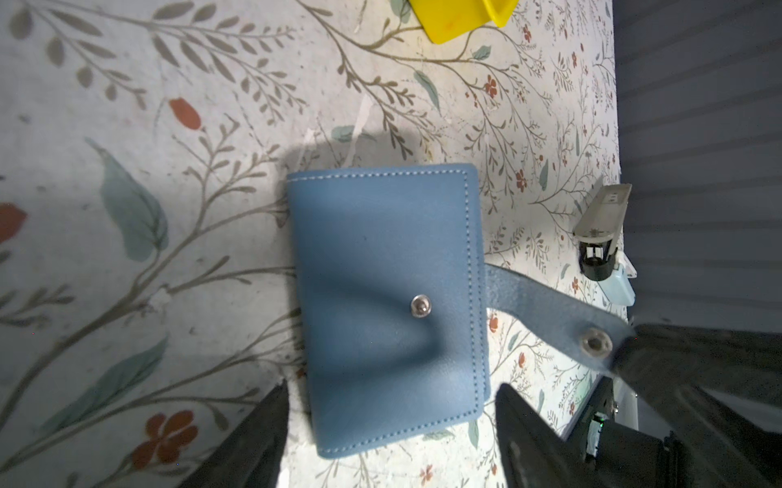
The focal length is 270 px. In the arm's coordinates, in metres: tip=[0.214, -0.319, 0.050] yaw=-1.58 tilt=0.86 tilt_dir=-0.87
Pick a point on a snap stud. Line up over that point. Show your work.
Snap stud: at (420, 305)
Spot straight below the gripper: (381, 394)
Offset right in the image ≈ 0.012 m
Offset up in the image ≈ 0.029 m
Image right, in the arm's axes = (cos(yaw), sin(yaw)) = (cos(-1.58), sin(-1.58)) = (-0.009, -1.000)
Image up, in the arm's axes = (-sin(yaw), cos(yaw)) = (1.000, -0.009)
Move = offset right * image right + offset up * image up = 0.012 * (-0.009, -1.000) + 0.029 * (1.000, -0.009) = (0.029, -0.012) m
New position = tip + move = (0.214, -0.319) + (0.029, -0.012) = (0.243, -0.331) m
Length of the move = sqrt(0.029^2 + (-0.012)^2) = 0.031 m
Lined up already (within 0.02 m)? 0.031 >= 0.02, so no
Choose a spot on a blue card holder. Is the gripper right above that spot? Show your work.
Blue card holder: at (389, 295)
Spot straight below the gripper: (381, 394)
Offset right in the image ≈ 0.001 m
Offset up in the image ≈ 0.033 m
Image right, in the arm's axes = (cos(yaw), sin(yaw)) = (cos(-1.58), sin(-1.58)) = (-0.009, -1.000)
Image up, in the arm's axes = (-sin(yaw), cos(yaw)) = (1.000, -0.009)
Move = offset right * image right + offset up * image up = 0.001 * (-0.009, -1.000) + 0.033 * (1.000, -0.009) = (0.033, -0.001) m
New position = tip + move = (0.214, -0.319) + (0.033, -0.001) = (0.247, -0.320) m
Length of the move = sqrt(0.033^2 + (-0.001)^2) = 0.033 m
Lined up (within 0.02 m)? 0.033 >= 0.02, so no
